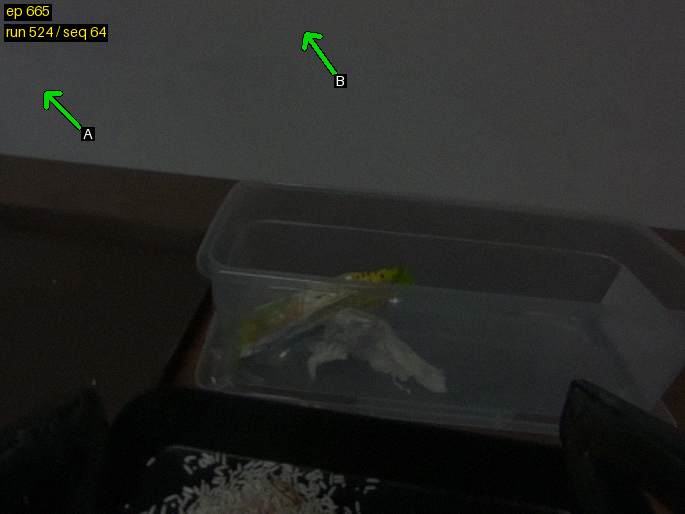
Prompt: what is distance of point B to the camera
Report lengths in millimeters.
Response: around 515 millimeters

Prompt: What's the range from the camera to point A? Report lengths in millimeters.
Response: around 560 millimeters

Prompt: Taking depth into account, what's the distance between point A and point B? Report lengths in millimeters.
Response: around 336 millimeters

